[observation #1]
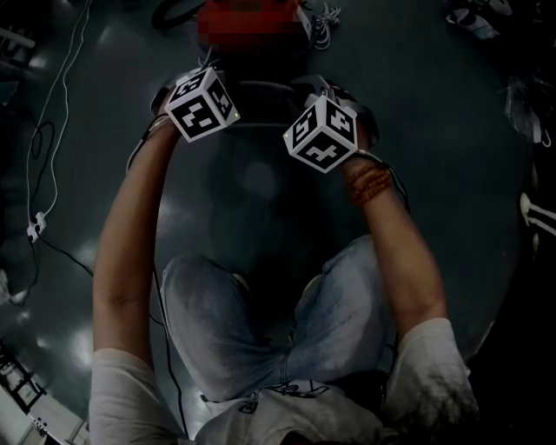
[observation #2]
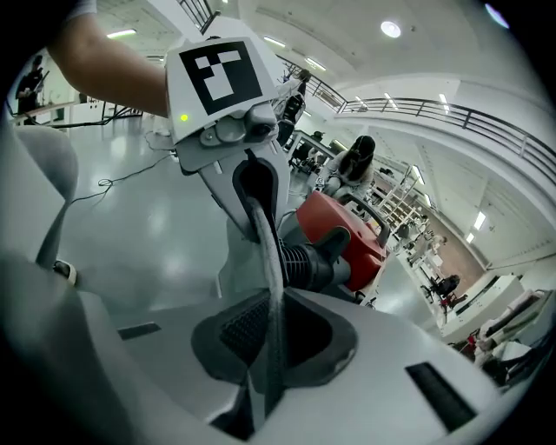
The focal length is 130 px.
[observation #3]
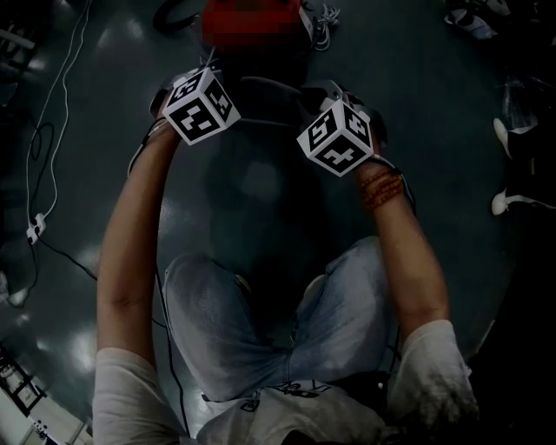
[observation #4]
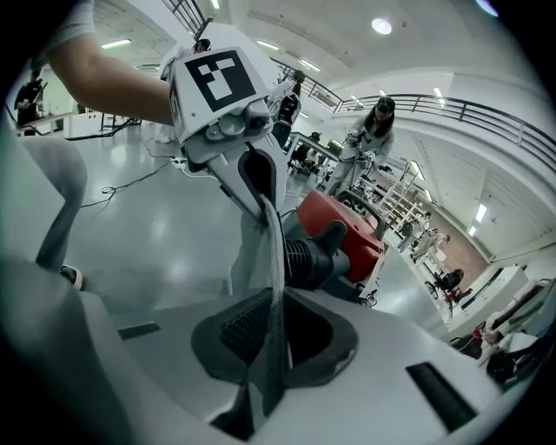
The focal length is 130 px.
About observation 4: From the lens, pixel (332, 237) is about 17.1cm away.
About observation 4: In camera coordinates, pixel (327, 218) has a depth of 22.0cm.
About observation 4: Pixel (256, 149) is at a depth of 13.9cm.
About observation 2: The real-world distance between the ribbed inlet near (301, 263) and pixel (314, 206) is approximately 12.9cm.
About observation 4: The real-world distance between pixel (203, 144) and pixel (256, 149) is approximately 5.8cm.
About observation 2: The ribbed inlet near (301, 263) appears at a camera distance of 14.9cm.
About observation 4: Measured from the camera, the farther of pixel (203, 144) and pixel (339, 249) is pixel (339, 249).
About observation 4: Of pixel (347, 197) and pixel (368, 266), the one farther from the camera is pixel (347, 197).
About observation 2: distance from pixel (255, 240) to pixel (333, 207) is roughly 14.9cm
